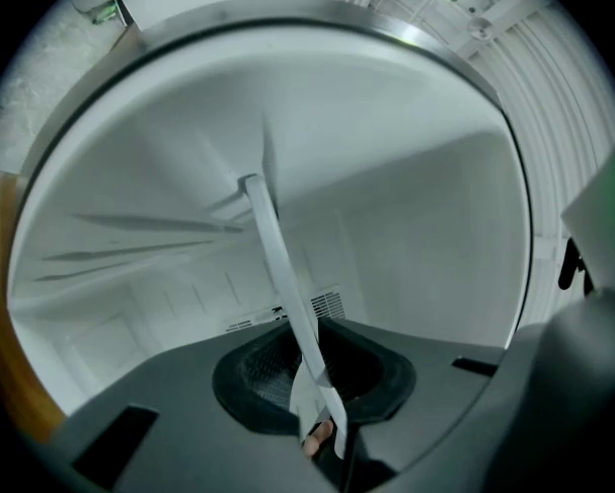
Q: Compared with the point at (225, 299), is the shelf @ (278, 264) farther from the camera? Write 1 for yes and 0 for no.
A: 0
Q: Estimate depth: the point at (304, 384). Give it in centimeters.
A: 23.2cm, roughly.
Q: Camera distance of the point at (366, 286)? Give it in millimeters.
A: Its depth is about 238mm.
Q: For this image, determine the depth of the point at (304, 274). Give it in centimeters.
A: The camera is 22.4cm from the point at (304, 274).
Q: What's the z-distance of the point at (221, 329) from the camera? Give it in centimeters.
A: About 20.8cm.
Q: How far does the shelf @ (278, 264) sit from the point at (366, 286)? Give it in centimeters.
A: approx 20.9cm
